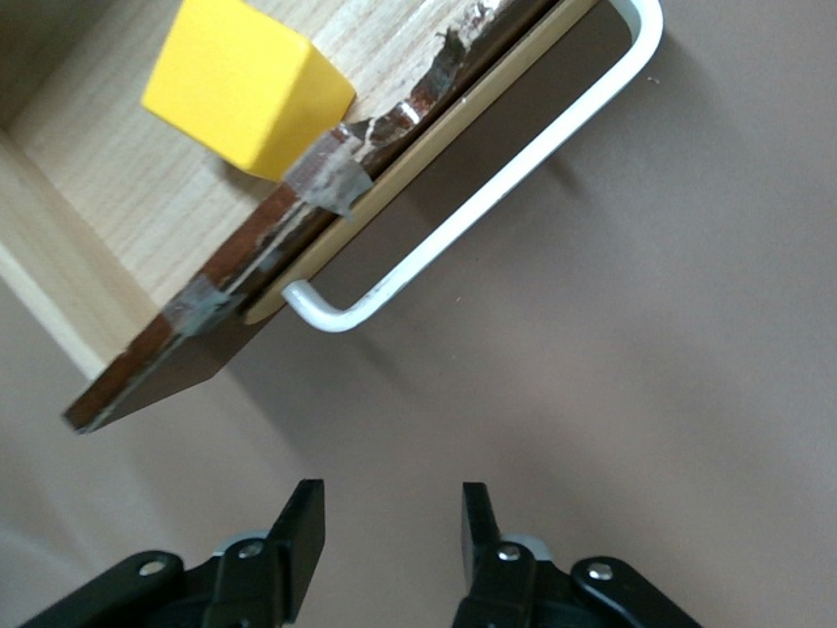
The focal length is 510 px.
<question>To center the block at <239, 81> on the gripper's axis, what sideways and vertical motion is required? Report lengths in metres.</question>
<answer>0.053 metres left / 0.143 metres up</answer>
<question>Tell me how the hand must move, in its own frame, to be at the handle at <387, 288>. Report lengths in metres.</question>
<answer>0.003 metres left / 0.071 metres up / 0.034 metres forward</answer>
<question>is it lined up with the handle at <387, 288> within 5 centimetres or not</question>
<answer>no</answer>
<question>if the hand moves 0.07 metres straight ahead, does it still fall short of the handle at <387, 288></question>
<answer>no</answer>
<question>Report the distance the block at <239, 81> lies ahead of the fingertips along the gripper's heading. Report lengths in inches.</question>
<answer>about 0.9 inches</answer>
